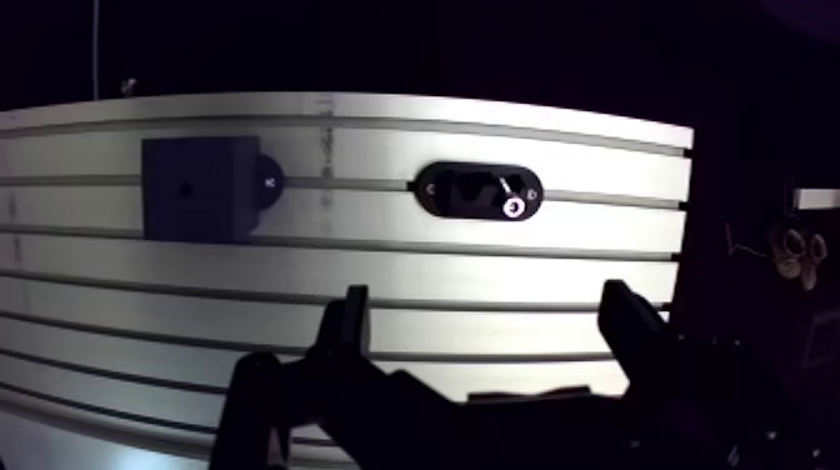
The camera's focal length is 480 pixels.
Is the black oval holder at pixel (479, 191) narrower than a width of 26 mm?
1. No
2. Yes
=> 1.
Taking the dark blue block at pixel (194, 189) as reference, does the black oval holder at pixel (479, 191) lie to the right or left of it in the picture?
1. right
2. left
=> 1.
The dark blue block at pixel (194, 189) is fixed in place; which horizontal direction should the bolt at pixel (511, 201) be shifted to reach it?
1. left
2. right
=> 1.
